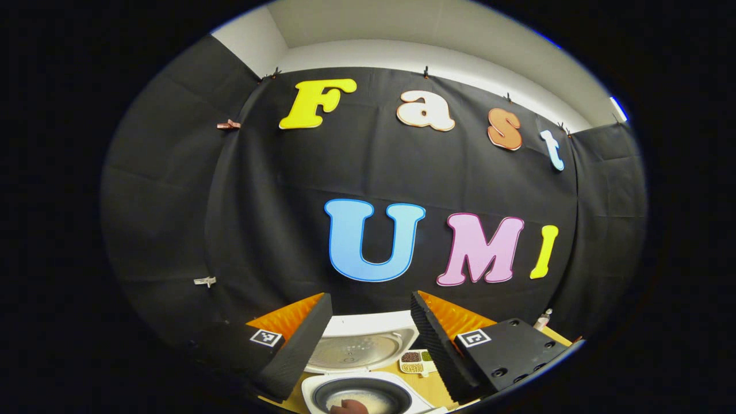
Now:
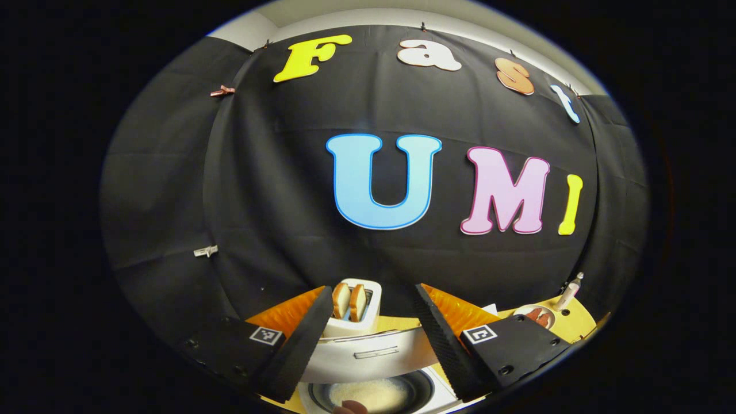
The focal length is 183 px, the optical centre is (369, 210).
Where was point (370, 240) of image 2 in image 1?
[357, 288]
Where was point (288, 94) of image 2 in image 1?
[292, 145]
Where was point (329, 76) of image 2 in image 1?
[331, 132]
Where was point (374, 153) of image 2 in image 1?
[365, 219]
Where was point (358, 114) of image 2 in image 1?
[355, 179]
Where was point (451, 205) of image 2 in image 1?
[429, 262]
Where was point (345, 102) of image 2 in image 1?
[344, 164]
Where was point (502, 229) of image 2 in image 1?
[474, 280]
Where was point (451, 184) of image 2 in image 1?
[430, 245]
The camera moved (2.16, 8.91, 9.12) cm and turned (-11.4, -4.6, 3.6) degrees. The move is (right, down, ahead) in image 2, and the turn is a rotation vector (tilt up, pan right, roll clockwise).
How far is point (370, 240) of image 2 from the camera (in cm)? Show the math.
Match in image 1: (357, 288)
Lens distortion: too large to triangulate
Depth ~ 53.9 cm
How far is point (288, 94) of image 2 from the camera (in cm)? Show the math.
Match in image 1: (292, 145)
Lens distortion: too large to triangulate
Depth ~ 46.7 cm
